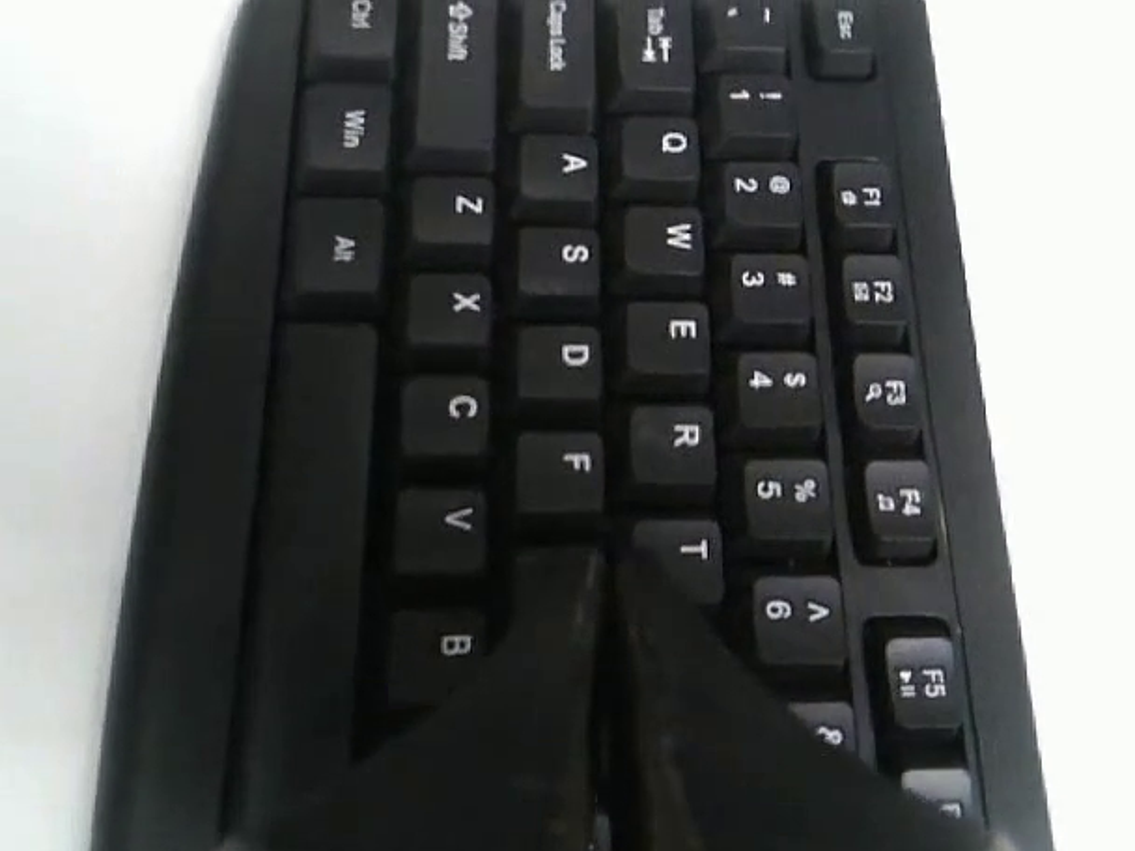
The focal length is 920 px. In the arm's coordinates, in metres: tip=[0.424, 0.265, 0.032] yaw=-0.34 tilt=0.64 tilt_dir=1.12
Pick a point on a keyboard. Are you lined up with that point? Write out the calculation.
Keyboard: pixel (420, 667)
Going straight down, the gripper lands at: (590, 664)
Error right in the image ≈ -0.025 m
Error up in the image ≈ 0.000 m
Image right, in the arm's axes = (cos(yaw), sin(yaw)) = (cos(-0.34), sin(-0.34)) = (0.943, -0.333)
Image up, in the arm's axes = (-sin(yaw), cos(yaw)) = (0.333, 0.943)
Move = error right × image right + error up × image up = -0.025 × (0.943, -0.333) + 0.000 × (0.333, 0.943) = (-0.024, 0.008) m
Goal = tip + move = (0.424, 0.265) + (-0.024, 0.008) = (0.400, 0.273) m
Distance to move = √((-0.024)² + 0.008²) = 0.025 m
Lined up (within 0.02 m)? 0.025 ≥ 0.02, so no
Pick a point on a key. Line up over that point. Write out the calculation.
Key: pixel (346, 118)
Going straight down, the gripper lands at: (590, 664)
Error right in the image ≈ -0.045 m
Error up in the image ≈ 0.095 m
Image right, in the arm's axes = (cos(yaw), sin(yaw)) = (cos(-0.34), sin(-0.34)) = (0.943, -0.333)
Image up, in the arm's axes = (-sin(yaw), cos(yaw)) = (0.333, 0.943)
Move = error right × image right + error up × image up = -0.045 × (0.943, -0.333) + 0.095 × (0.333, 0.943) = (-0.011, 0.105) m
Goal = tip + move = (0.424, 0.265) + (-0.011, 0.105) = (0.413, 0.370) m
Distance to move = √((-0.011)² + 0.105²) = 0.106 m
Lined up already (within 0.02 m)? 0.106 ≥ 0.02, so no
